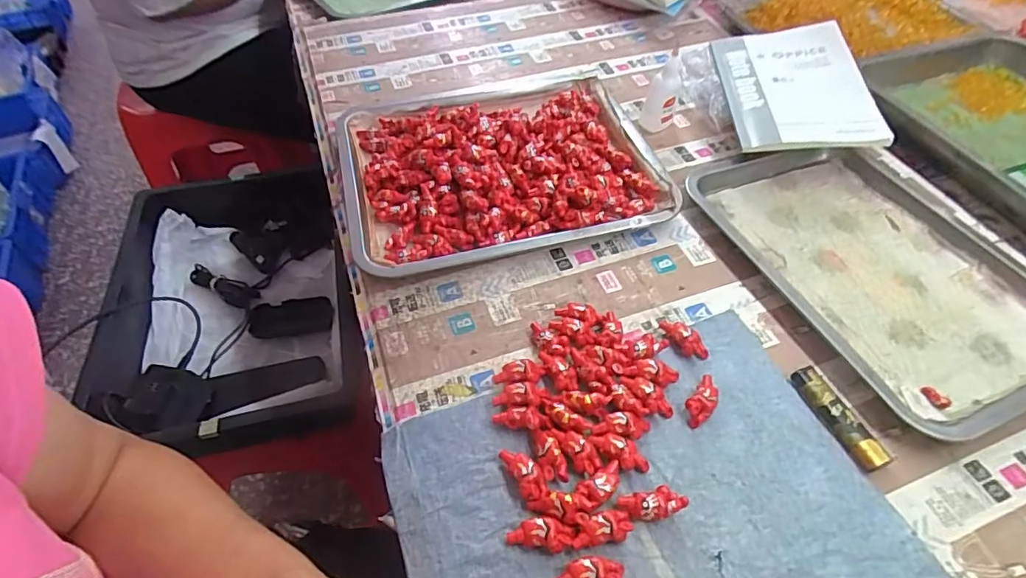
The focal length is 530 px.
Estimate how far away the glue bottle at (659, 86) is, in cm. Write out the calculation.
Endpoints: (675, 48), (654, 133)
Actual size ≈ 9.8 cm
Size in pixels = √((675 − 654)² + (133 − 48)²) = 88 px
Depth = focal length × actual size ÷ size in pixels = 530 × 9.8 ÷ 88 = 59.0 cm
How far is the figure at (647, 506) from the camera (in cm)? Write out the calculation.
Endpoints: (625, 512), (686, 496)
Actual size ≈ 4.1 cm
Size in pixels = √((686 − 625)² + (512 − 496)²) = 63 px
Depth = focal length × actual size ÷ size in pixels = 530 × 4.1 ÷ 63 = 34.5 cm
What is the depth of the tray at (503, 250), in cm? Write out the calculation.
Endpoints: (349, 254), (681, 191)
Actual size ≈ 35.5 cm
Size in pixels = √((681 − 349)² + (254 − 191)²) = 338 px
Depth = focal length × actual size ÷ size in pixels = 530 × 35.5 ÷ 338 = 55.7 cm
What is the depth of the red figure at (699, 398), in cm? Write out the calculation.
Endpoints: (715, 385), (688, 425)
Actual size ≈ 3.6 cm
Size in pixels = √((715 − 688)² + (425 − 385)²) = 48 px
Depth = focal length × actual size ÷ size in pixels = 530 × 3.6 ÷ 48 = 39.8 cm
